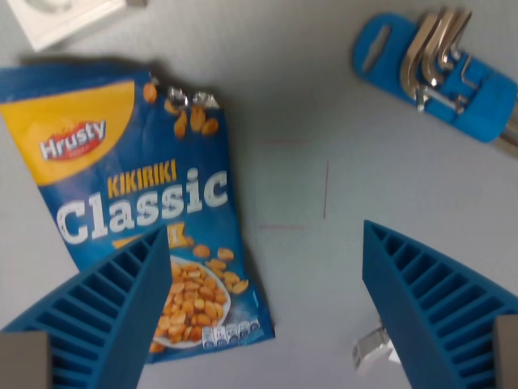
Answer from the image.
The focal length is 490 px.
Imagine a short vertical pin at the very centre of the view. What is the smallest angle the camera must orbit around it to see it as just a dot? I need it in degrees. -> 20
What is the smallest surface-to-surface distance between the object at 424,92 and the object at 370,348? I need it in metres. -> 0.18
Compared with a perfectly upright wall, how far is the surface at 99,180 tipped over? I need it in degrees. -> 84
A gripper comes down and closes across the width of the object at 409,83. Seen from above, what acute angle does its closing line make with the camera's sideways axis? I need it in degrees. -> 14
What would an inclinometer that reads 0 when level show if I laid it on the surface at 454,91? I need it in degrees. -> 18
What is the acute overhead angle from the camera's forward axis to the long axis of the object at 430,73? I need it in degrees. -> 9
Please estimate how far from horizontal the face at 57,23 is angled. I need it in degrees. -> 1
